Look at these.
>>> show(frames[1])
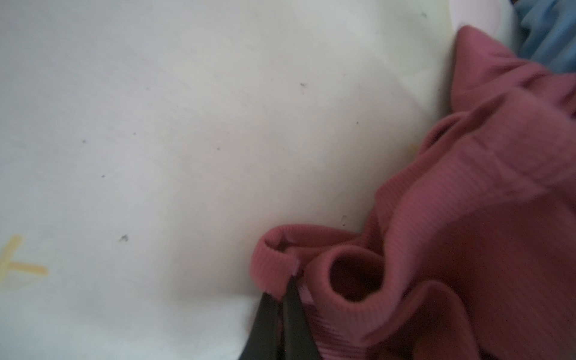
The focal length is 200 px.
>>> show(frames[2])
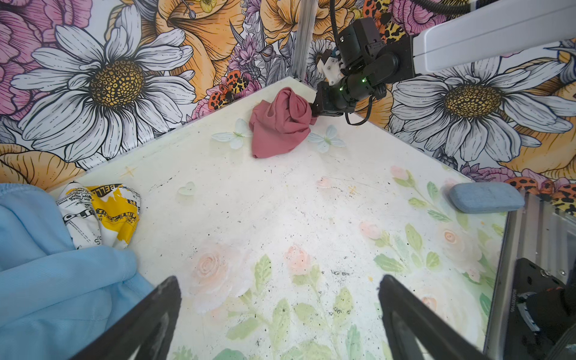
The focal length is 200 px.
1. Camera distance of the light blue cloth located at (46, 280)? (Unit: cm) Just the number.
22.0
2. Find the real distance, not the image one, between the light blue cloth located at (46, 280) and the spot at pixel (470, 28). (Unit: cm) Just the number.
56.7
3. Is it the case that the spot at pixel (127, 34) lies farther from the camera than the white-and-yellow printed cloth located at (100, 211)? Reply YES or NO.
YES
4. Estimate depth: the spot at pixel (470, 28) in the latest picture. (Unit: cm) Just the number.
25.2
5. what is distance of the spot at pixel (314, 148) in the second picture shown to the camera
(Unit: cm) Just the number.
52.7
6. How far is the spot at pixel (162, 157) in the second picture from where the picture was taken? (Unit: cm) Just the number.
46.6
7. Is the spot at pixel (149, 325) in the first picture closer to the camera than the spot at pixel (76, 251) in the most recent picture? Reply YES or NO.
YES
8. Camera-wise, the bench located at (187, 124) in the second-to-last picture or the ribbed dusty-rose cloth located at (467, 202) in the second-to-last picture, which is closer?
ribbed dusty-rose cloth
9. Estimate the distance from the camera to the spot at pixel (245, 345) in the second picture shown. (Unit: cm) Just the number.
28.1
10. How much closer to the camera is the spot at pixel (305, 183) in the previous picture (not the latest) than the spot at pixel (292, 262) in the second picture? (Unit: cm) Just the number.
25.3
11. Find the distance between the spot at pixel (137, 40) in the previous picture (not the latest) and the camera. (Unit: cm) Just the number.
7.7
